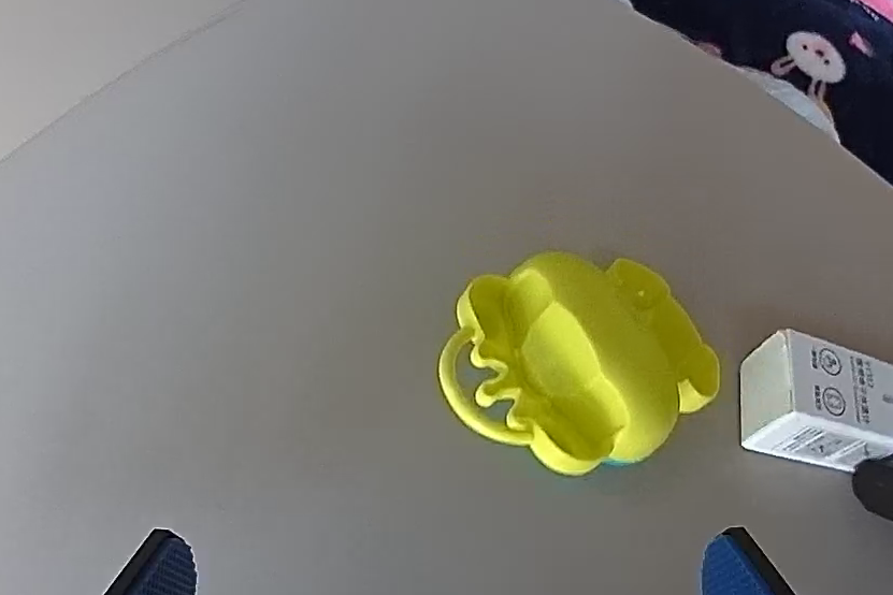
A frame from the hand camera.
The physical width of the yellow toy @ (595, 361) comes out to five centimetres.
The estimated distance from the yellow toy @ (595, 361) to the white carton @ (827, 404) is seven centimetres.
